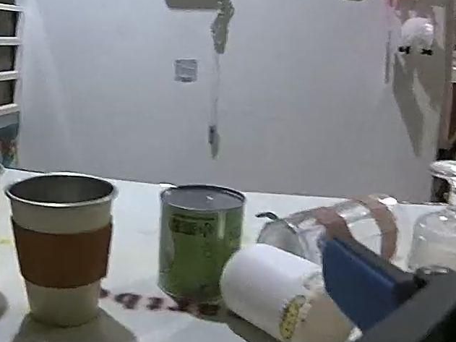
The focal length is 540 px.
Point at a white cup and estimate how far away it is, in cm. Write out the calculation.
Position in the image: (61, 212)
Opposite edges: (16, 244), (108, 255)
Apparent span = sqrt((108 - 16)**2 + (255 - 244)**2) = 93 px
Real span ~ 6.6 cm
Distance from the camera = focal length * real span / apparent span = 540 * 6.6 / 93 = 38.3 cm
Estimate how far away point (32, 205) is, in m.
0.350
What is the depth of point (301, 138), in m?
1.280
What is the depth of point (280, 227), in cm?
42.1
